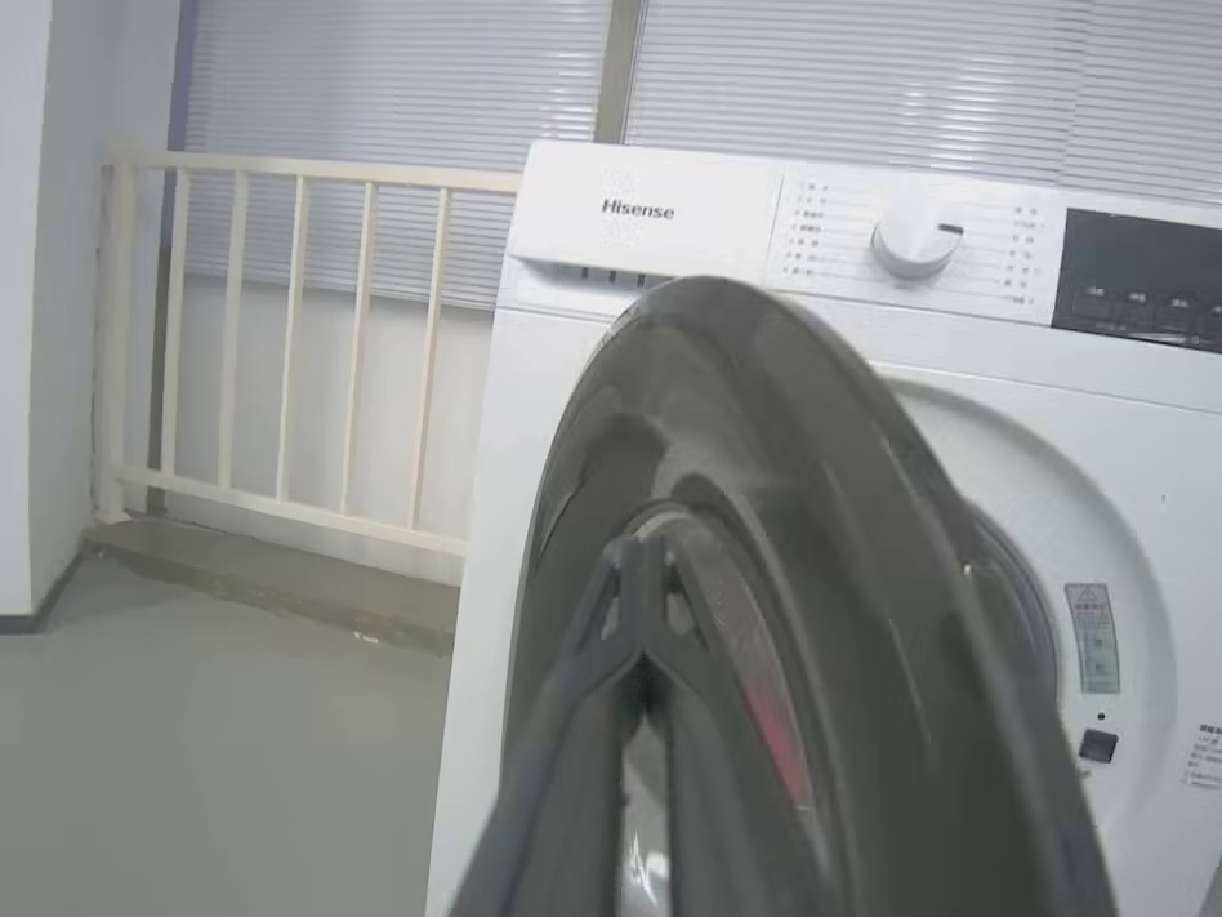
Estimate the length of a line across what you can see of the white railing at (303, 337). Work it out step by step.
Physical size ~ 73.8 cm
Edges: (290, 518), (316, 161)
Apparent size = sqrt((316 - 290)**2 + (518 - 161)**2) = 358 px
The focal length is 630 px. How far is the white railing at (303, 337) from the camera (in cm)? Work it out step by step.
Depth = focal length * physical size / apparent size = 630 * 73.8 / 358 = 129.9 cm
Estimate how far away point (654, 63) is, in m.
1.181
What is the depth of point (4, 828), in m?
0.671
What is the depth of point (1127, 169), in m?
1.103
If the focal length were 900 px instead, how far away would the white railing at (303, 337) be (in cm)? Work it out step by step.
Depth = focal length * physical size / apparent size = 900 * 73.8 / 358 = 185.5 cm
